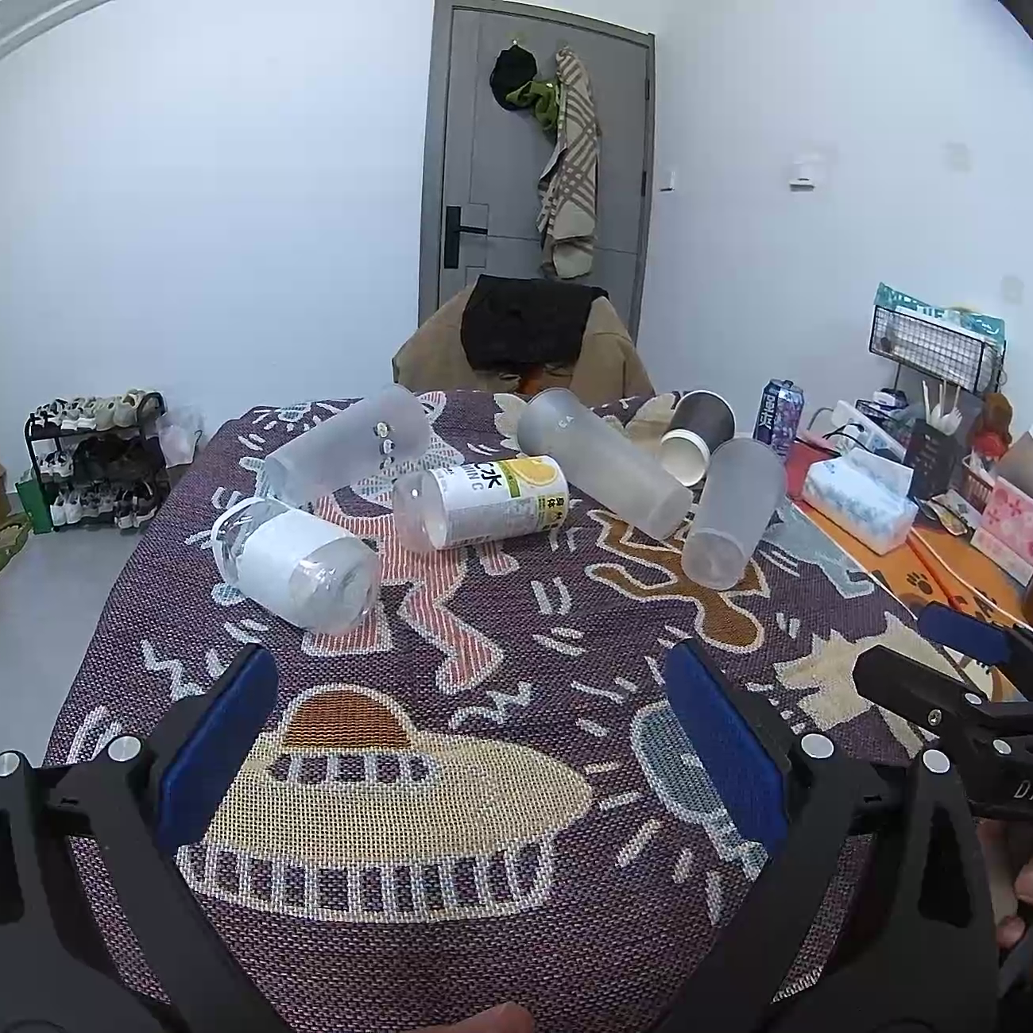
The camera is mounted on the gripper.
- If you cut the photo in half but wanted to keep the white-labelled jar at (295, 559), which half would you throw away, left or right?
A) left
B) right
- B
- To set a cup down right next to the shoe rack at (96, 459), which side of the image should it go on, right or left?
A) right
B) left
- B
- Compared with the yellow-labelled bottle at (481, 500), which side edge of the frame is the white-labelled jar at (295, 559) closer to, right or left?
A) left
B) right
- A
